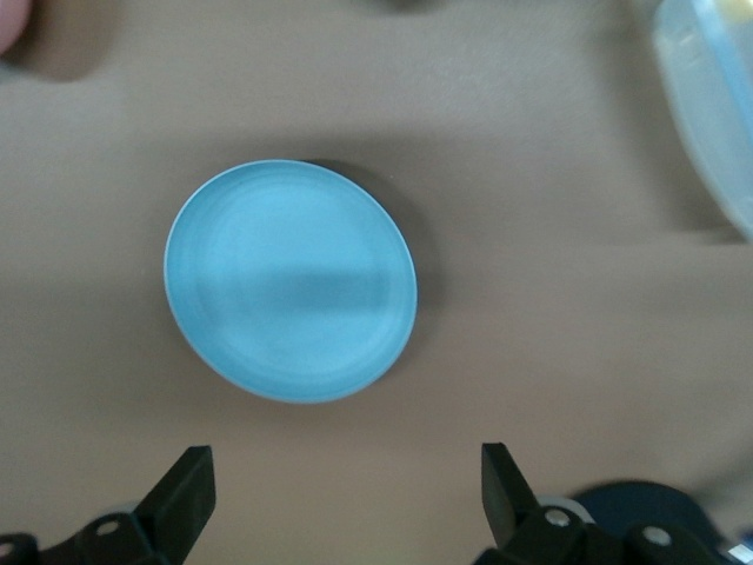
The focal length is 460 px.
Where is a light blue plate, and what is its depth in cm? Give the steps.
Location: (291, 276)
Edge pixels: (165, 281), (415, 281)
Apparent size = 415 - 165 = 250 px
True size ~ 20.0 cm
Distance = focal length * true size / apparent size = 460 * 20.0 / 250 = 36.8 cm
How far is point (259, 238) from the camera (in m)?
0.358
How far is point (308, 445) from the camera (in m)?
0.432
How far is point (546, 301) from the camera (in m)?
0.357
